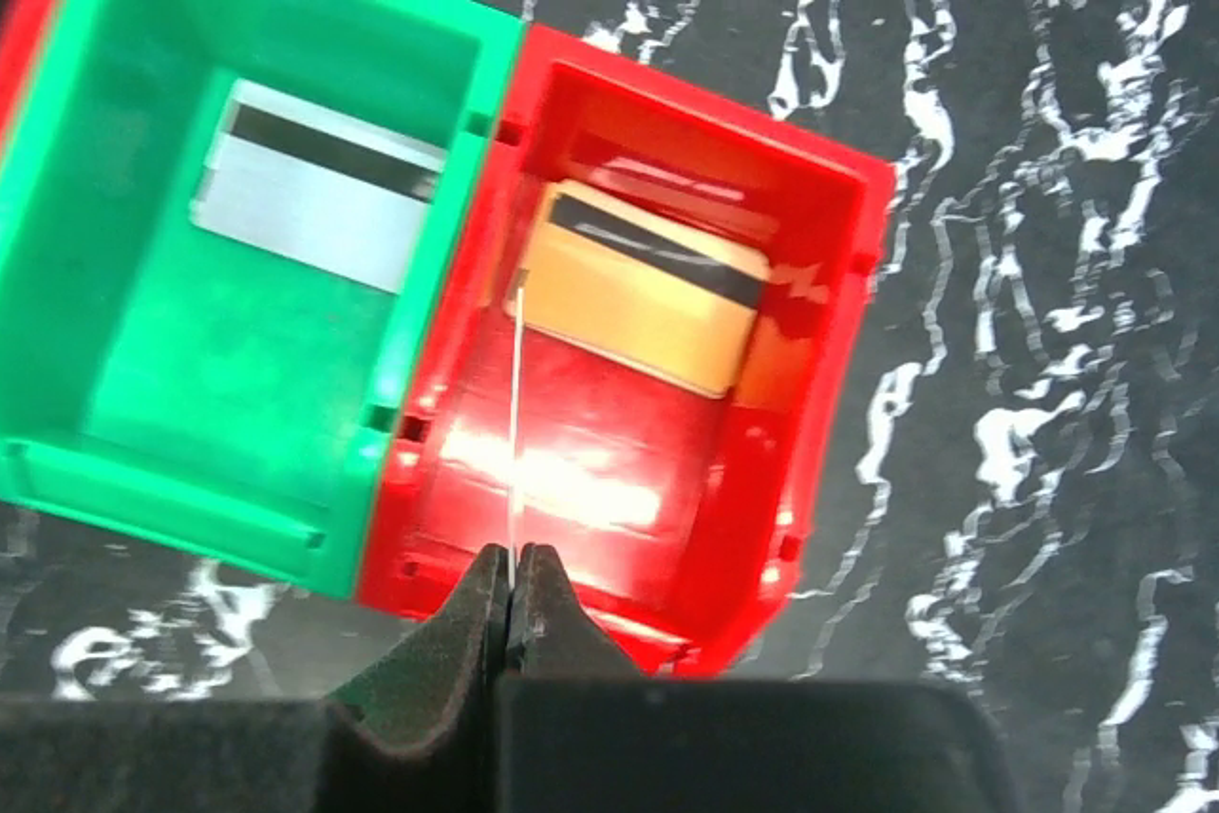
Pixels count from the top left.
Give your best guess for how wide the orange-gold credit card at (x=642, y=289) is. 2.2 in.
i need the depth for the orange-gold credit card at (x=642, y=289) 12.1 in.
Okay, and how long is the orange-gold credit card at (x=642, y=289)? 3.5 in.
